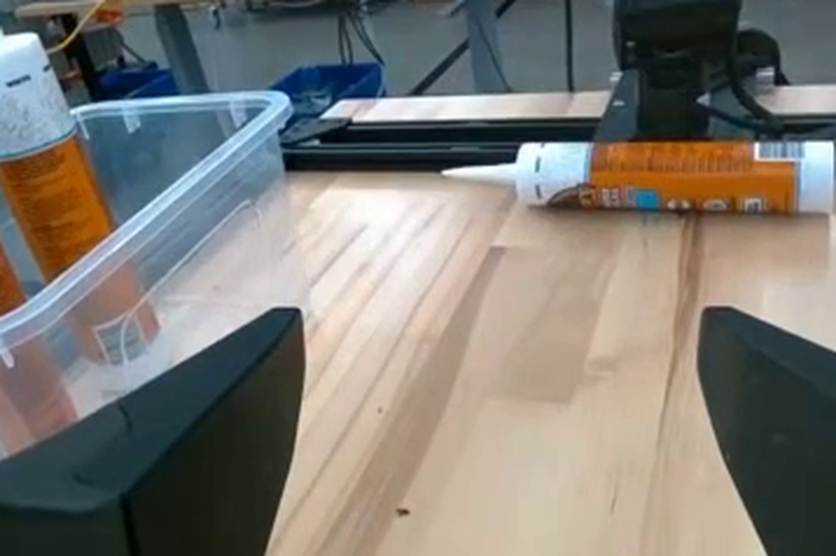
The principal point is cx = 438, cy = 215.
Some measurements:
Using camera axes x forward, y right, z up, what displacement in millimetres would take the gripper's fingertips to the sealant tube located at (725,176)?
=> (400, 184, 45)
